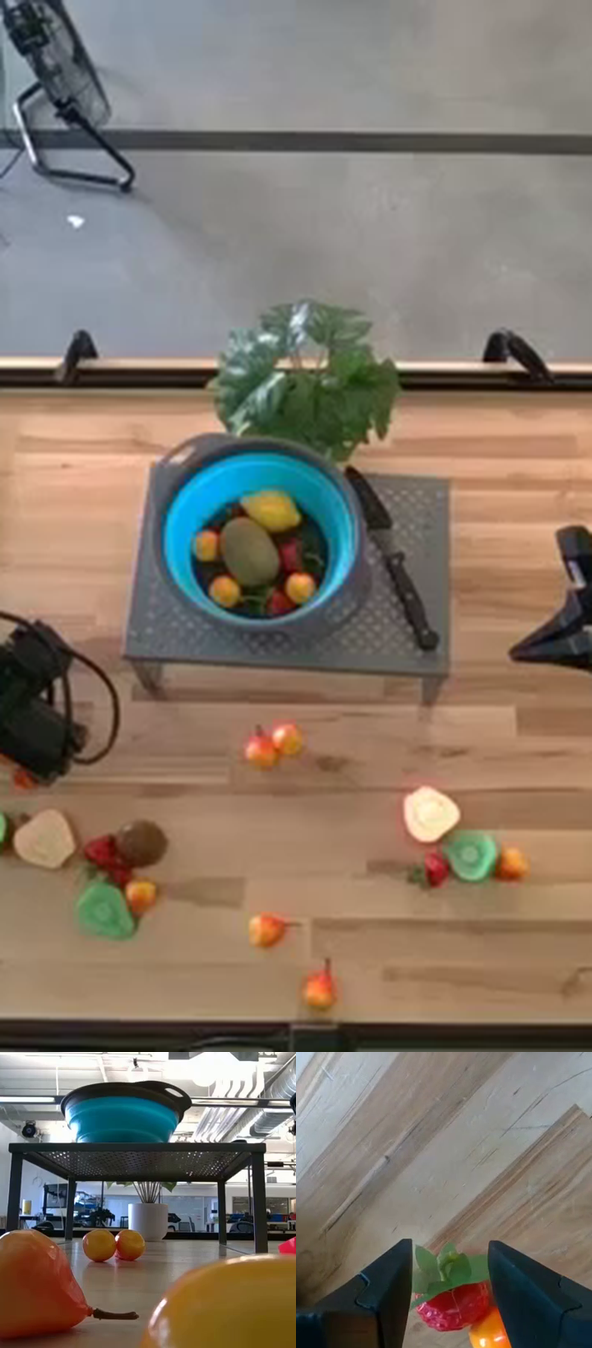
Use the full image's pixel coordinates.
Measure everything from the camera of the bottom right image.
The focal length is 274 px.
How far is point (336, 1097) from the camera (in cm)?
12.7
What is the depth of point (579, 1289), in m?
0.07
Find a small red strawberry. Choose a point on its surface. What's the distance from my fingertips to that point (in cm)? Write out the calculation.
Where the fingertips would meet: pixel (448, 1254), depth ≈ 11.0 cm
Small red strawberry: pixel (446, 1296), depth ≈ 11.2 cm
Ahead = object depth - fingertip depth = 11.2 - 11.0 = 0.2 cm
Right of the fingertips ≈ -0.1 cm
Down from the fingertips ≈ 1.8 cm
Distance = √(ahead² + right² + down²) = √(0.2² + (-0.1)² + 1.8²) = 1.8 cm
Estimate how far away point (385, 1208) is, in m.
0.13
